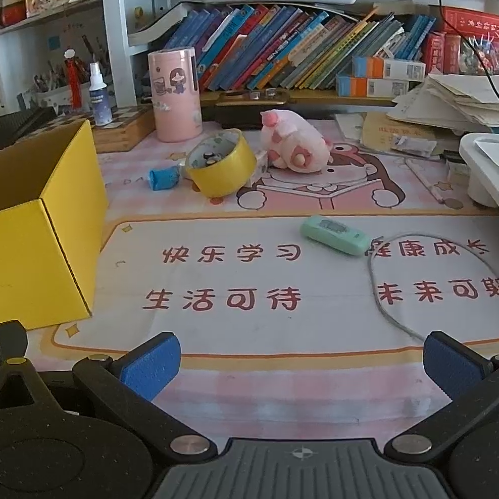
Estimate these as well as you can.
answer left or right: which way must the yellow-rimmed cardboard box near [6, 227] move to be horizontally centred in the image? right
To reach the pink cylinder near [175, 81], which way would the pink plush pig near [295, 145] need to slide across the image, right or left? left
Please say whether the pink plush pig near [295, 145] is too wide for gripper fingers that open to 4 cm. Yes.
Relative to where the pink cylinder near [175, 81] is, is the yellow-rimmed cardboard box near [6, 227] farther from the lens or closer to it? closer
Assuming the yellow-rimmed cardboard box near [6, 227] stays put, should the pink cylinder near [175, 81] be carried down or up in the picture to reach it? down
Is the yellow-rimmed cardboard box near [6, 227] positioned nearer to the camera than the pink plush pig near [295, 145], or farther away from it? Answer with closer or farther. closer
